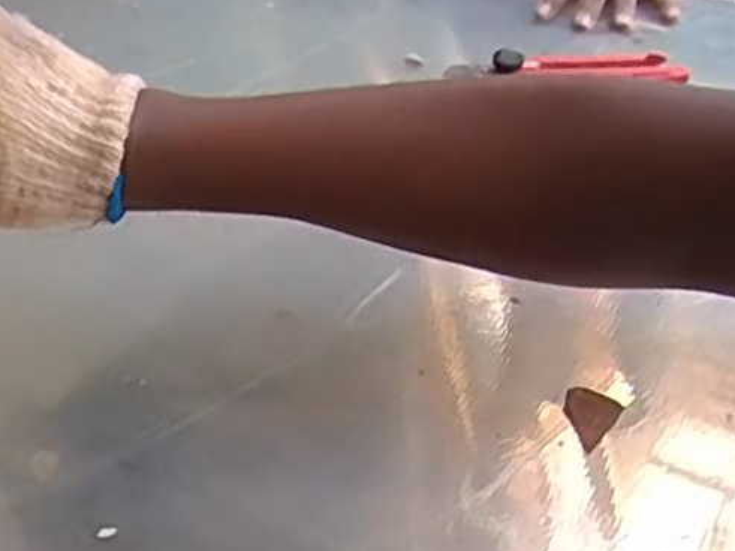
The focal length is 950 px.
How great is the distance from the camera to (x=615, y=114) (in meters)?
0.368

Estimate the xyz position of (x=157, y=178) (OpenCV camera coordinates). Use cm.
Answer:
(-8.8, -4.0, 40.2)

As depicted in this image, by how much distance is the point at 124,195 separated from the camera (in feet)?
1.309

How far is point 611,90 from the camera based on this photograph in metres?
0.371

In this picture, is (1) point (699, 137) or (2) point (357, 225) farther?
(2) point (357, 225)

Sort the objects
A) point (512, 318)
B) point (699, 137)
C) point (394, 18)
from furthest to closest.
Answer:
point (394, 18), point (512, 318), point (699, 137)

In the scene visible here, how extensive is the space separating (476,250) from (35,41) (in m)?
0.199

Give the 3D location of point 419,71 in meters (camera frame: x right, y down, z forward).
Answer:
(0.039, -0.149, 0.699)

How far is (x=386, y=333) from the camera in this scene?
1.574 ft

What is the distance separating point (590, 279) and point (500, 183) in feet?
0.200

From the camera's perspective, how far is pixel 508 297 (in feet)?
1.499

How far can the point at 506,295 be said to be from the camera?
0.456 m

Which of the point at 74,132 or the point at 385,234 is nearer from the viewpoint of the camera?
the point at 74,132

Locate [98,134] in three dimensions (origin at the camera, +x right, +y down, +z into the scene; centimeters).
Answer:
(-10.6, -5.5, 37.7)

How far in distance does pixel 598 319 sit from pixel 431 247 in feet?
0.313

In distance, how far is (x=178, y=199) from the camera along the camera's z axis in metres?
0.404

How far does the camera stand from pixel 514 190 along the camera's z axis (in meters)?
0.389

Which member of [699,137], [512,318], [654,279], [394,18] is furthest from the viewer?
[394,18]

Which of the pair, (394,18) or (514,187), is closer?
(514,187)

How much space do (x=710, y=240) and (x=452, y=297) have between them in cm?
13.8

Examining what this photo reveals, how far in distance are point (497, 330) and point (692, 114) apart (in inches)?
5.82

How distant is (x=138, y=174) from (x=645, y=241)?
210 millimetres

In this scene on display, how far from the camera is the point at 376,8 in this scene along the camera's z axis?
0.889 m
